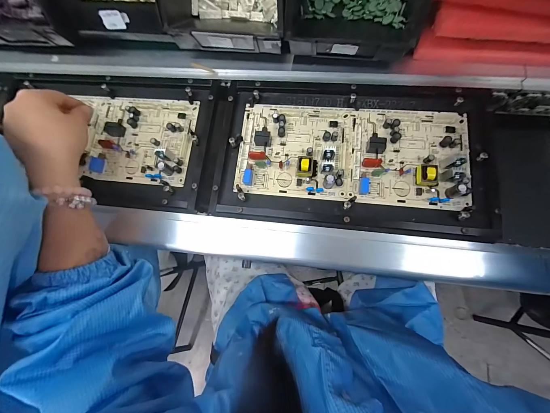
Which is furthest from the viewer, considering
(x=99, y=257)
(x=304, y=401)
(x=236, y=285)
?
(x=236, y=285)

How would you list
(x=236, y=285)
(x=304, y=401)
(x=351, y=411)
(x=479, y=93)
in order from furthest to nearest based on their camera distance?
(x=236, y=285) → (x=479, y=93) → (x=304, y=401) → (x=351, y=411)

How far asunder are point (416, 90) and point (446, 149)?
88mm

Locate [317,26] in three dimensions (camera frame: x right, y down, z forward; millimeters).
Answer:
(58, -245, 334)

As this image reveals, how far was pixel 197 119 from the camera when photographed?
352 millimetres

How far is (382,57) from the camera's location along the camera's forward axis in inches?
12.20

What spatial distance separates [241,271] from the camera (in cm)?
49.9

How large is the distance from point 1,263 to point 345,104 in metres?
0.39

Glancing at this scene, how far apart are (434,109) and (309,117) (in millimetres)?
164

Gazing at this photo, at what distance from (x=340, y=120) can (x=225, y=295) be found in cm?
38.3

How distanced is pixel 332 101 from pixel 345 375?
1.062 ft

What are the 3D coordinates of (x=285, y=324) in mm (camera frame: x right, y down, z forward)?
(14, 154, 319)

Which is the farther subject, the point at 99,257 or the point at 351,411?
the point at 99,257

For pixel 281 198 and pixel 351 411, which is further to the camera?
pixel 281 198

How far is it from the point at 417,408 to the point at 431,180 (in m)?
0.23

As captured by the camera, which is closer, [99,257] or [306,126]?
[99,257]

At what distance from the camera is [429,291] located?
46.9cm

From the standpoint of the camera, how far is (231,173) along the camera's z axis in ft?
1.08

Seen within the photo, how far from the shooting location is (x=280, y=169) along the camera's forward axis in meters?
0.32

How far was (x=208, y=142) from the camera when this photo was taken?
0.33 m

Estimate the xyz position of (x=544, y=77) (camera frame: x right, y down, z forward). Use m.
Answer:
(0.331, -0.159, 0.301)

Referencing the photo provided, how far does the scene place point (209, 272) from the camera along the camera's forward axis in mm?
550

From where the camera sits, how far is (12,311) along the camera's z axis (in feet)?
0.74
